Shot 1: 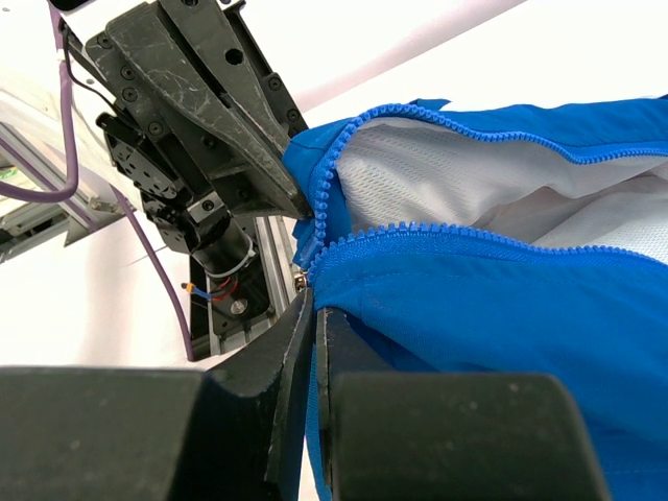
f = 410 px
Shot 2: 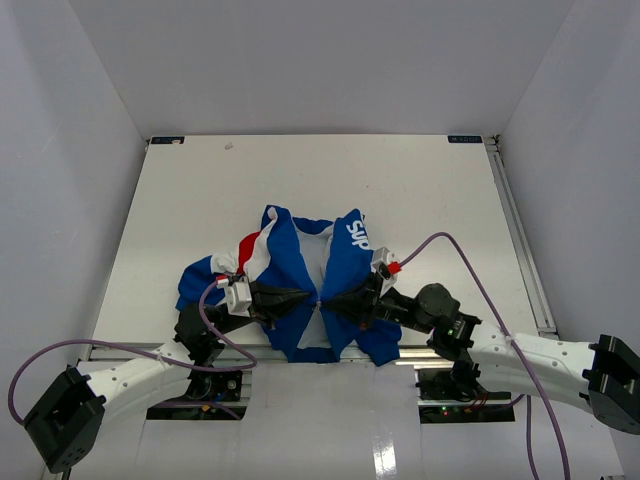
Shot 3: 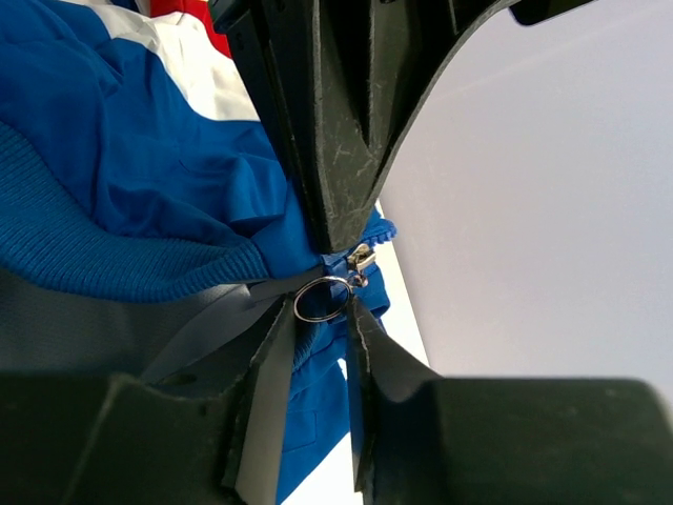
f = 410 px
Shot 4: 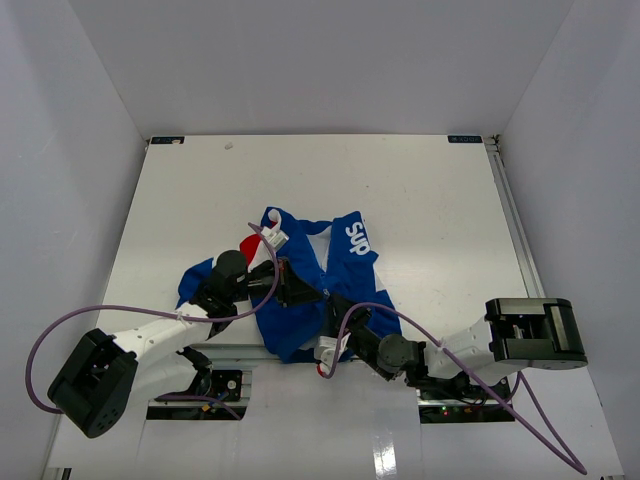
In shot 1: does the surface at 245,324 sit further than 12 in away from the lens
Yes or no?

yes

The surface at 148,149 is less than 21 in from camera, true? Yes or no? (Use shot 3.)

yes

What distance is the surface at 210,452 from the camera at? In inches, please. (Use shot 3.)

2.2 in

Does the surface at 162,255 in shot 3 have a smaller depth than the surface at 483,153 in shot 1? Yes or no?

yes

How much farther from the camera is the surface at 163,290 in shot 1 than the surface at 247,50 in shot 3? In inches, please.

15.7 in

